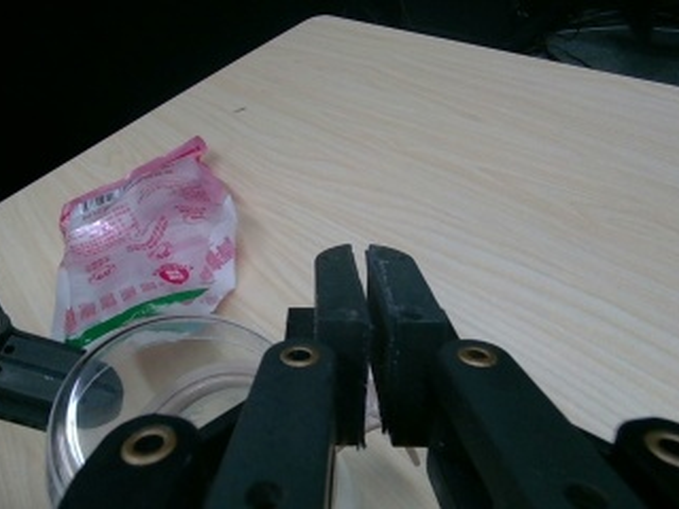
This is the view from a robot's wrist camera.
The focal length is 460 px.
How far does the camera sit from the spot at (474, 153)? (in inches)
about 15.0 in
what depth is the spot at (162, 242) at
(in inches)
about 13.0 in
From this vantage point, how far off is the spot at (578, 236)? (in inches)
about 12.0 in
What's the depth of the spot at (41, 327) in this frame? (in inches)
about 13.5 in
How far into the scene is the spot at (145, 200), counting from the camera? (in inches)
about 14.1 in
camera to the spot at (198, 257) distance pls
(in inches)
about 12.7 in
